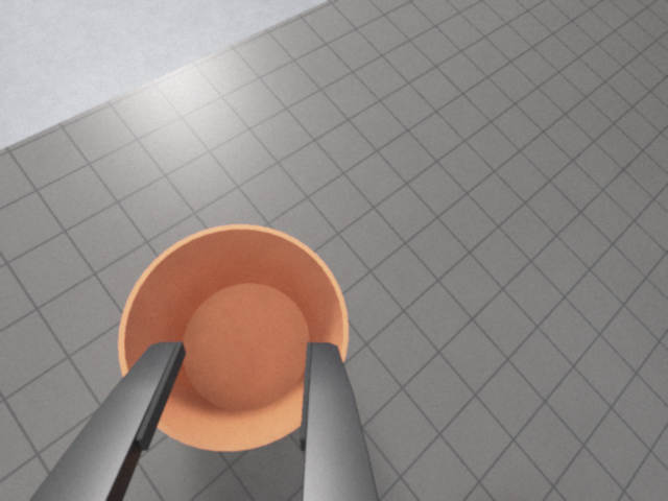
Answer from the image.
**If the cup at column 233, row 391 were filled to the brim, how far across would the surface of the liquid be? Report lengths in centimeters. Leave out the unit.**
7.7

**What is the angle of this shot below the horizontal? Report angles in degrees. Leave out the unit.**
69

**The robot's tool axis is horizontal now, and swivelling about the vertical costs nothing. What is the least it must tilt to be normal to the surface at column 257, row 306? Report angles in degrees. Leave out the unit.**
90

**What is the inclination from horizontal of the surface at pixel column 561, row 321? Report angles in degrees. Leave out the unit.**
0

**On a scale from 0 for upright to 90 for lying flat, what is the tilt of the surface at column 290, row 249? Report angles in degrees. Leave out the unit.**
4

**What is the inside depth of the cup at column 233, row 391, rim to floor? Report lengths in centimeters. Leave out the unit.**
6.1

